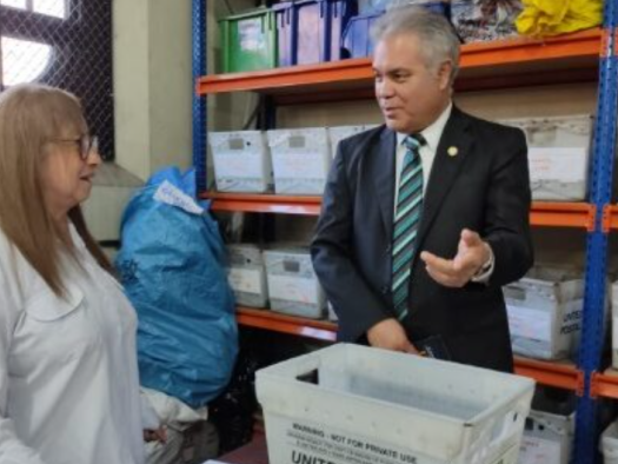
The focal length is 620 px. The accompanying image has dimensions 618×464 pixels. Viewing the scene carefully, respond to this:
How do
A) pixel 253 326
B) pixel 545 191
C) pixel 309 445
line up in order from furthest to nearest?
pixel 253 326 → pixel 545 191 → pixel 309 445

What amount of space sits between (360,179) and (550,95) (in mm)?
1514

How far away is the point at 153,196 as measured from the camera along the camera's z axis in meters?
2.73

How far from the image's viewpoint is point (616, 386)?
2021 millimetres

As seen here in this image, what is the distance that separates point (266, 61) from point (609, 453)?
2.07 meters

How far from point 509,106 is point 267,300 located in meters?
1.38

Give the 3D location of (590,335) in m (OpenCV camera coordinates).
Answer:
(0.92, 0.34, 2.05)

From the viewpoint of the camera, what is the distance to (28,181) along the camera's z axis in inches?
42.4

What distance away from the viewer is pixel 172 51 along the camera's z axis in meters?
3.01

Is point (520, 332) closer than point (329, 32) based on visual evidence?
Yes

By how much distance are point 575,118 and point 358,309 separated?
118cm

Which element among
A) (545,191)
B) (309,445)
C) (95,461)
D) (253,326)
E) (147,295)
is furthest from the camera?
(253,326)

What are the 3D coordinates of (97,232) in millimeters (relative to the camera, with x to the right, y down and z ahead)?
(-966, 3, 2837)

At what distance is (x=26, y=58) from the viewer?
2.75 m

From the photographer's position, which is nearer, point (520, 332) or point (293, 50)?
point (520, 332)

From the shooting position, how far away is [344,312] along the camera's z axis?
4.39 ft

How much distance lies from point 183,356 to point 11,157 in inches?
63.1

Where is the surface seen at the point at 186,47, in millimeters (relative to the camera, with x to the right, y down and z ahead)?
(-605, -909, 3082)

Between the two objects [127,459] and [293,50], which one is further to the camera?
[293,50]

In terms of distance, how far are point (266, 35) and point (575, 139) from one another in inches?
57.3

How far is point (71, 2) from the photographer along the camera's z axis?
289 cm

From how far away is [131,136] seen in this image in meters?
3.00

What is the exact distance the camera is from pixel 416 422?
2.06ft
